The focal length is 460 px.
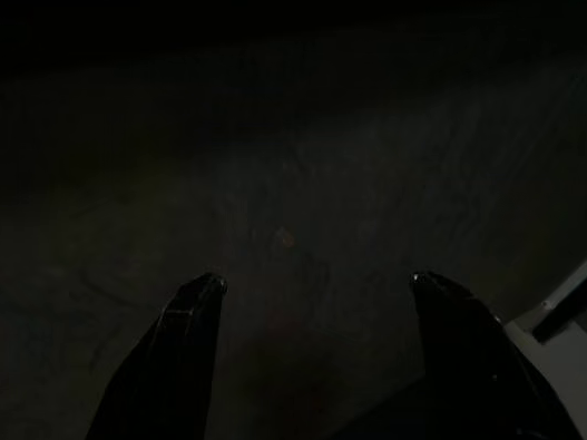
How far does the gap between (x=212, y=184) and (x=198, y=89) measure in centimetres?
4.7

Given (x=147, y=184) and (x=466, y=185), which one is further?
(x=466, y=185)

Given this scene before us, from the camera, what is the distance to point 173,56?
0.485 feet

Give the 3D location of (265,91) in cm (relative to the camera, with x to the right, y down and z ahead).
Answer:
(-1.1, -5.1, 18.0)

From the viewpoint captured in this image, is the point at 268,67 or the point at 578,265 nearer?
the point at 268,67

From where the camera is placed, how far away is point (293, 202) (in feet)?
0.771

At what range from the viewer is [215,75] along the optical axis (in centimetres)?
16.2

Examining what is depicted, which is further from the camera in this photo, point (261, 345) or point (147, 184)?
point (261, 345)

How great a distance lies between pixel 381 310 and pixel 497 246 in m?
0.158

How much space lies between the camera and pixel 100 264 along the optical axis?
19.3 centimetres

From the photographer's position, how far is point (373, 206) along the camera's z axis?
280 millimetres

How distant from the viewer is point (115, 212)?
0.586 feet

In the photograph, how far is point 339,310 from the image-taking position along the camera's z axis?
36.1 centimetres

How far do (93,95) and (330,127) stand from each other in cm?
10.8

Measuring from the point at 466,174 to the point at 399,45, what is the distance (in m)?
0.149

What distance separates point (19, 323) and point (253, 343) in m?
0.167

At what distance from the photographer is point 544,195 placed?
1.477ft

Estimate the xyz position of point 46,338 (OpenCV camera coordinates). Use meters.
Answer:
(-0.115, 0.055, 0.205)

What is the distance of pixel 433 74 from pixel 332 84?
6.5 cm

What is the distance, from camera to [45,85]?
13.2cm

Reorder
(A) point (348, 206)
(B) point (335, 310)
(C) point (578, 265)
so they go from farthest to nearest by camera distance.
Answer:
1. (C) point (578, 265)
2. (B) point (335, 310)
3. (A) point (348, 206)

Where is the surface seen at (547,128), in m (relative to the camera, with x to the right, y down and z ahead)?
(0.195, -0.070, 0.349)

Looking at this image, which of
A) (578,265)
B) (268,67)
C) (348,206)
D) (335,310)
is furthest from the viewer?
(578,265)
